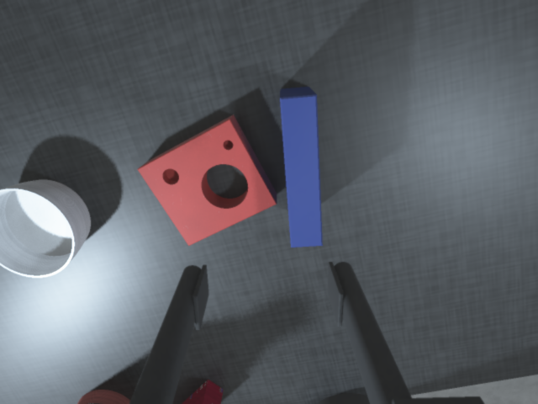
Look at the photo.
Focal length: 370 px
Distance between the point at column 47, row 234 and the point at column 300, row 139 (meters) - 0.218 m
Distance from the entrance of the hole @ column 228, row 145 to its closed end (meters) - 0.007 m
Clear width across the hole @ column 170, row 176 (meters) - 0.012 m
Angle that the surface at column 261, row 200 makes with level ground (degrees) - 0°
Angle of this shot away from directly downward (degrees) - 21°
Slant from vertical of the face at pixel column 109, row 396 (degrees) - 0°
